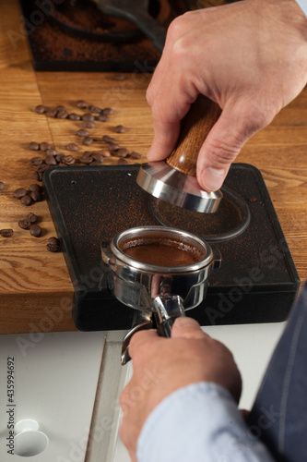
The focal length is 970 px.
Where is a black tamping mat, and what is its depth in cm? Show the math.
Position in the image: (230, 230)
Opposite edges: (53, 217), (296, 271)
Size in pixels = sqrt((296 - 53)^2 + (271 - 217)^2) = 249 px
Physical size ≈ 16.8 cm
Distance = focal length * physical size / size in pixels = 970 * 16.8 / 249 = 65.4 cm
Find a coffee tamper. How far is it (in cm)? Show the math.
Position in the image: (184, 164)
Opposite edges: (171, 203), (205, 96)
Size in pixels = sqrt((205 - 171)^2 + (203 - 96)^2) = 112 px
Physical size ≈ 6.9 cm
Distance = focal length * physical size / size in pixels = 970 * 6.9 / 112 = 59.8 cm
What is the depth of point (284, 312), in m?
0.647
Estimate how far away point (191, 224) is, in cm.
66.8
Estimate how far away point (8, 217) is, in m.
0.662
